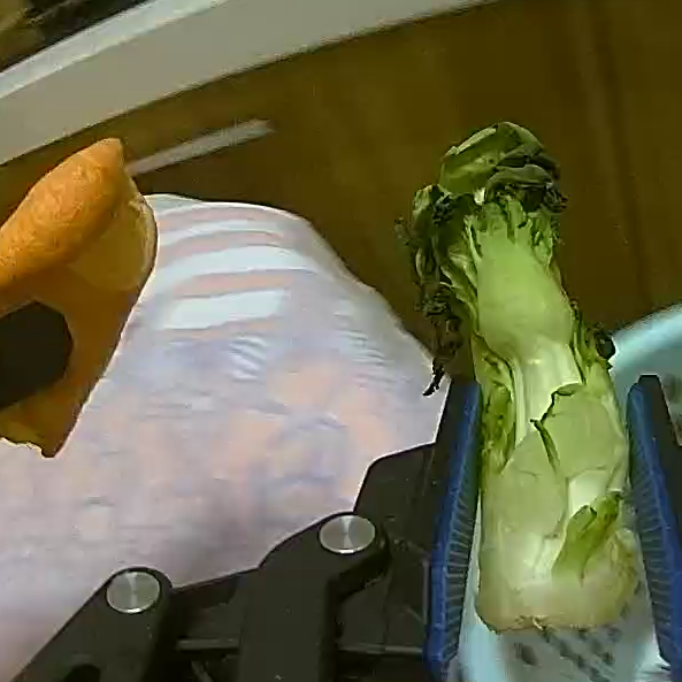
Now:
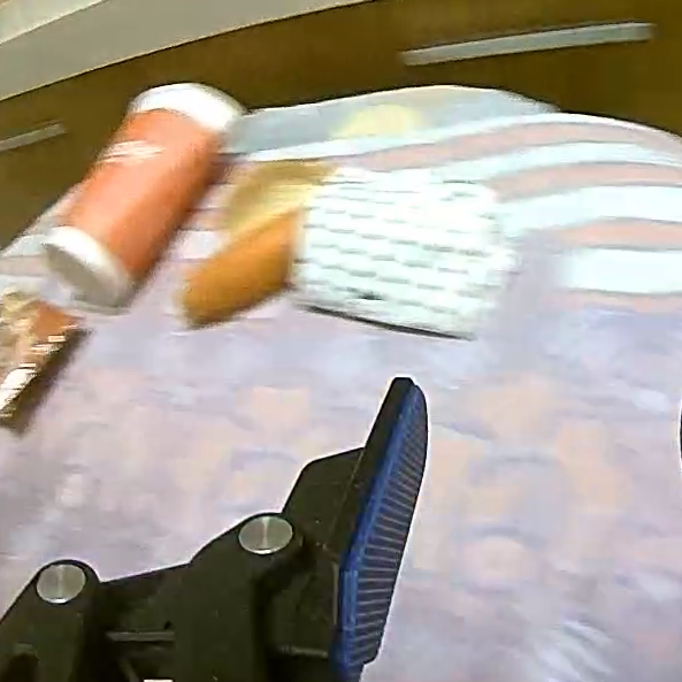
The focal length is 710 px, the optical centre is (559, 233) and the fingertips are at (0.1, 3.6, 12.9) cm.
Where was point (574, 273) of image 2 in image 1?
[166, 319]
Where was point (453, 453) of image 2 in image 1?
[79, 455]
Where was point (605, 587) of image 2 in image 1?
[150, 534]
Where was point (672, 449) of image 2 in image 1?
[207, 436]
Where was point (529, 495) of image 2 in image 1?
[116, 475]
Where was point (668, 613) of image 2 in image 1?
[188, 549]
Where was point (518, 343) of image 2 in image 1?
[126, 373]
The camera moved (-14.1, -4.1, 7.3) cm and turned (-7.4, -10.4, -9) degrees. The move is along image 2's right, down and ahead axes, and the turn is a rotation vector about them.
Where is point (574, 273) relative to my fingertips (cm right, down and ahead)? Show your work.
Same point in image 1: (166, 319)
Lens distortion: too large to triangulate
Depth ≈ 26.7 cm
Right of the camera = (x - centre x) × depth / focal length = (574 - 559) × 26.7 / 710 = 0.6 cm
Down from the camera = (y - centre y) × depth / focal length = (273 - 233) × 26.7 / 710 = 1.5 cm
From the fingertips = (right, down, depth) - fingertips = (0.6, 1.5, 26.7) - (0.1, 3.6, 12.9) = (0.5, -2.1, 13.8) cm
Would closing now pinch that exact spot? no
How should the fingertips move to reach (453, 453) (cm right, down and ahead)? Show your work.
Same point in image 1: (79, 455)
Lens distortion: too large to triangulate
Depth ≈ 22.9 cm
Right of the camera ≈ -3.6 cm
Down from the camera ≈ 7.4 cm
From the fingertips = (right, down, depth) - fingertips = (-3.6, 7.4, 22.9) - (0.1, 3.6, 12.9) = (-3.7, 3.8, 10.0) cm
Would closing now pinch that exact spot? no
